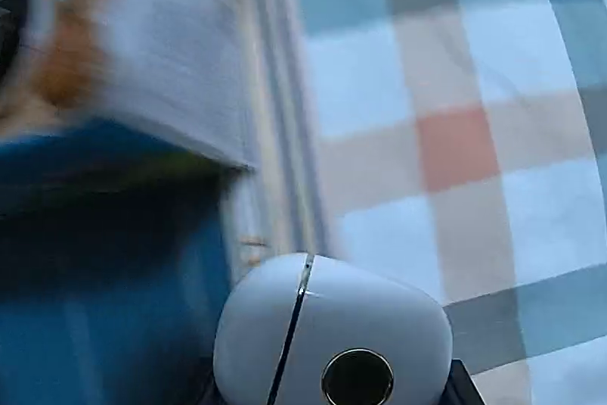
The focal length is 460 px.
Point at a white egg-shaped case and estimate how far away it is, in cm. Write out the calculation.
Location: (332, 353)
Edges: (218, 325), (445, 386)
Size in pixels = √((445 − 218)² + (386 − 325)²) = 235 px
Actual size ≈ 5.3 cm
Distance = focal length × actual size ÷ size in pixels = 460 × 5.3 ÷ 235 = 10.4 cm
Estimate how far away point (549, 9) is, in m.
0.16
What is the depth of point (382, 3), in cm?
16.4
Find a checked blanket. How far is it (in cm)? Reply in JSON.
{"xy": [597, 76], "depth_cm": 15.7}
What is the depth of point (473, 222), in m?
0.16
